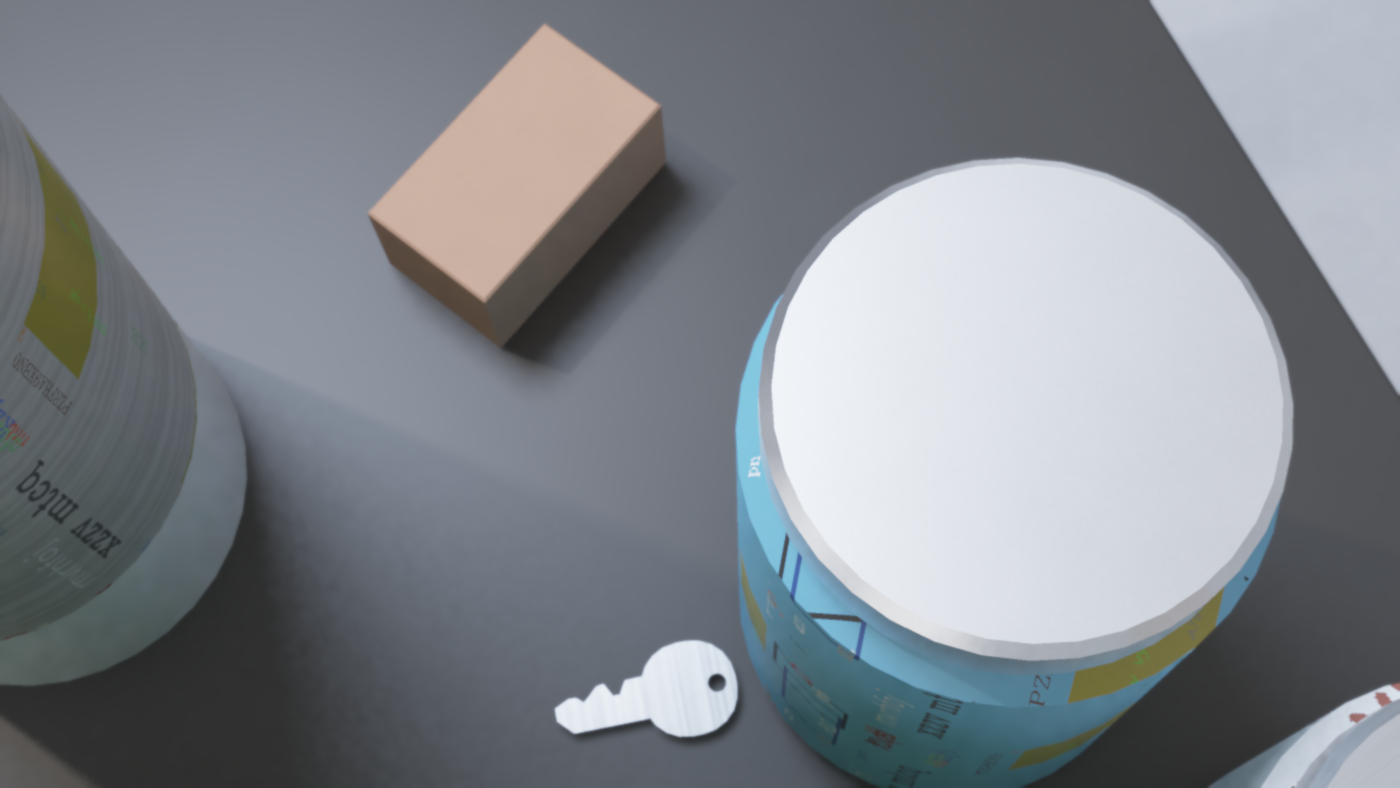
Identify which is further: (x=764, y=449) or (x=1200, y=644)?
(x=1200, y=644)

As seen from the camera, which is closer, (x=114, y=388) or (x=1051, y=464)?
(x=1051, y=464)

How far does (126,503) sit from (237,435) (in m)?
0.062

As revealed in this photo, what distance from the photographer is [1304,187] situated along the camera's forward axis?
1.240 meters

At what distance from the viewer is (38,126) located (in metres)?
0.444

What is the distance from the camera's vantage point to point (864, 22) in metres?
0.448

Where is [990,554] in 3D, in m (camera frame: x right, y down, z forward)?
(0.042, 0.023, 0.269)

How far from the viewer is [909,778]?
1.187 ft

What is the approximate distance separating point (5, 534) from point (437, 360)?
12.2 cm

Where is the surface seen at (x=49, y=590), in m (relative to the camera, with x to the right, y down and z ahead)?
(-0.121, 0.037, 0.349)

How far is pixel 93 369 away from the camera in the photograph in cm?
31.9

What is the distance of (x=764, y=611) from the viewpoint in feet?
1.071

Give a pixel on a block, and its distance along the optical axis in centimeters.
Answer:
[521,184], 40.5 centimeters

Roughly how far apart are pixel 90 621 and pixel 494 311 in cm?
10.4

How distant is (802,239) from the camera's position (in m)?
0.430

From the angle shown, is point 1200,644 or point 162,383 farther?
point 1200,644

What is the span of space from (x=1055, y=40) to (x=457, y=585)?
19.0 cm

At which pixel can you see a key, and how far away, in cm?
[662,695], 39.2 cm

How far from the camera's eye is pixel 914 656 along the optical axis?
11.05 inches
